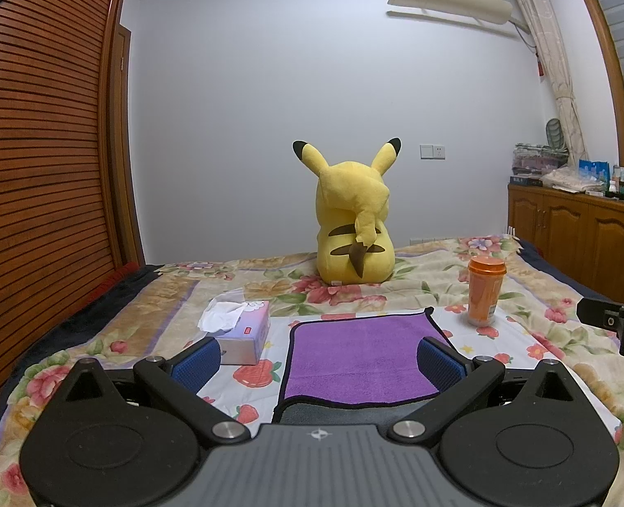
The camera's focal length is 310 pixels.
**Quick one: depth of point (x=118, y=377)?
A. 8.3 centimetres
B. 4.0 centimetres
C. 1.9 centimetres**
A

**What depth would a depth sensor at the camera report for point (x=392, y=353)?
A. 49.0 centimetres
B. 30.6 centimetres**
A

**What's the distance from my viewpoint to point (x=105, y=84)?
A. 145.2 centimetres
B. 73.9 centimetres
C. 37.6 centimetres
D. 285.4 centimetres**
B

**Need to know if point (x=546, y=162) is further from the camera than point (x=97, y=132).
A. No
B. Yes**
B

